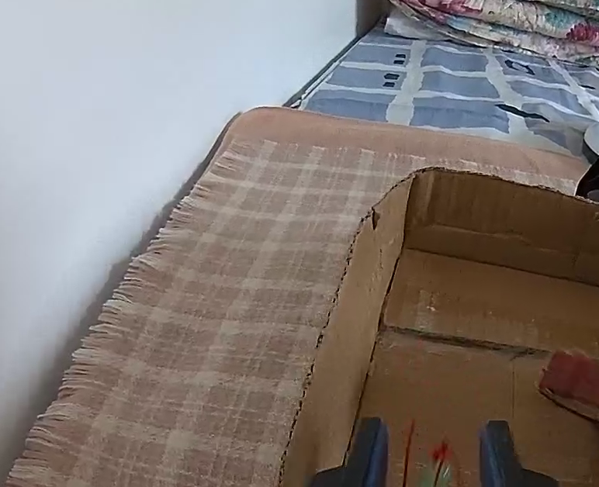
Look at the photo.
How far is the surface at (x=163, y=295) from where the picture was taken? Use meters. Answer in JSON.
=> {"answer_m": 0.301}
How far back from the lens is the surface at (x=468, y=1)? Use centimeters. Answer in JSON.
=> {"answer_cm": 91.2}
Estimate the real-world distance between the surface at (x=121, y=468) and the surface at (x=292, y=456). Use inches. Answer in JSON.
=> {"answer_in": 4.5}
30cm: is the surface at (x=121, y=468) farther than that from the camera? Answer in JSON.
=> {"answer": false}
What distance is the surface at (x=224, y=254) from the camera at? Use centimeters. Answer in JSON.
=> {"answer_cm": 33.5}
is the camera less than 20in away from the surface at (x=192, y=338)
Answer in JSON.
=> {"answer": true}
